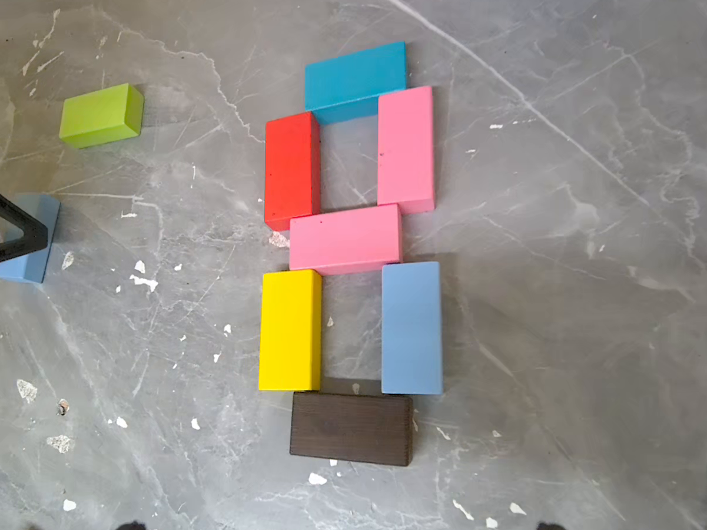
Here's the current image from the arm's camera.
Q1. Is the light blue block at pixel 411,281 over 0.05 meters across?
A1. Nope.

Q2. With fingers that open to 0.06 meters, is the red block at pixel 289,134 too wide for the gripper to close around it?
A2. Nope.

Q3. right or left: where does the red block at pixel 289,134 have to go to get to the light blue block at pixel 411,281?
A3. Right.

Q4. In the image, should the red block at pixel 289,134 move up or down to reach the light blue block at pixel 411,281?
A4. Down.

